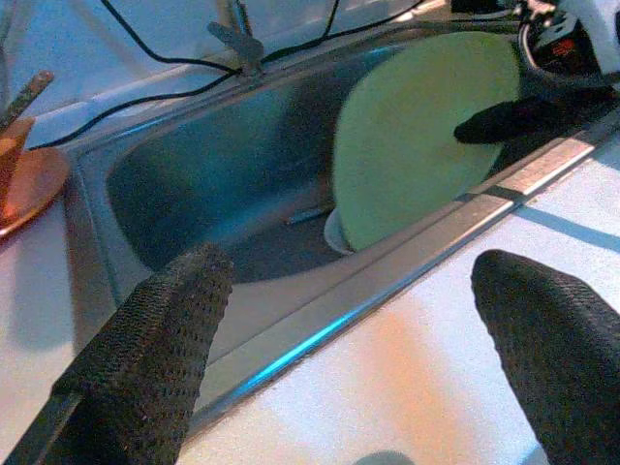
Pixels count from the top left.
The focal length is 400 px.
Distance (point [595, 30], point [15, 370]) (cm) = 38
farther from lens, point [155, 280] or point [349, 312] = point [349, 312]
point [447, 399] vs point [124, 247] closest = point [447, 399]
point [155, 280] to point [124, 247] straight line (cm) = 21
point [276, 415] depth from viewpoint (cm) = 14
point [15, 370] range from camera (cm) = 19
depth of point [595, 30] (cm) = 25
